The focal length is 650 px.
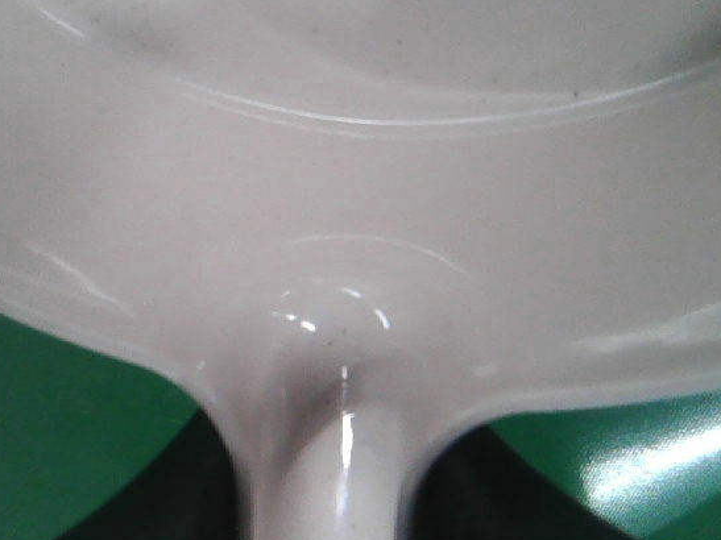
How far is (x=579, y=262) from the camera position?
0.107 meters

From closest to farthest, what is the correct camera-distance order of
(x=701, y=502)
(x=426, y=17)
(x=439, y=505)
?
1. (x=439, y=505)
2. (x=426, y=17)
3. (x=701, y=502)

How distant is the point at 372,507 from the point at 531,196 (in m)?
0.056

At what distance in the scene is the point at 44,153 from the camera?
0.105 metres

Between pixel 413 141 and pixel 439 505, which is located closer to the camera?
pixel 439 505

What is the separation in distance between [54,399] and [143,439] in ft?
0.108

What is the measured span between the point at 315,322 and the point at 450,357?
0.072 feet

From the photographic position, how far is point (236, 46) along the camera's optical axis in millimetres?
111

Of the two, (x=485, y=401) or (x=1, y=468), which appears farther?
(x=1, y=468)

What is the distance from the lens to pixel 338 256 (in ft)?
0.364

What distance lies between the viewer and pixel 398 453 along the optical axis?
0.095 meters

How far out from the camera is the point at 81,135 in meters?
0.109

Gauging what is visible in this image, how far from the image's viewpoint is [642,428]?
0.202 meters

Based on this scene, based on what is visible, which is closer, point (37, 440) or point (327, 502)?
point (327, 502)

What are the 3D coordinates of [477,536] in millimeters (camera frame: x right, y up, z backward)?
(13, -29, -72)

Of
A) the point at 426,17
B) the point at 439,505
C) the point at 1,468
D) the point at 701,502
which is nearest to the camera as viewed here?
the point at 439,505

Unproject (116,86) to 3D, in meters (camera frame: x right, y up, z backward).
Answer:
(-0.042, 0.032, -0.111)

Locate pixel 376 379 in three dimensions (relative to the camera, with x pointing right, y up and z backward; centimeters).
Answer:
(0.2, -1.7, -10.0)

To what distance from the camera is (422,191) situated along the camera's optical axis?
0.113 m

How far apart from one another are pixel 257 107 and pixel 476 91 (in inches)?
1.52

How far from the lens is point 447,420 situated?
0.099 m

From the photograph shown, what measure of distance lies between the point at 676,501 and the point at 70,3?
224 millimetres

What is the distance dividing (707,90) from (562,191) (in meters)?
0.028
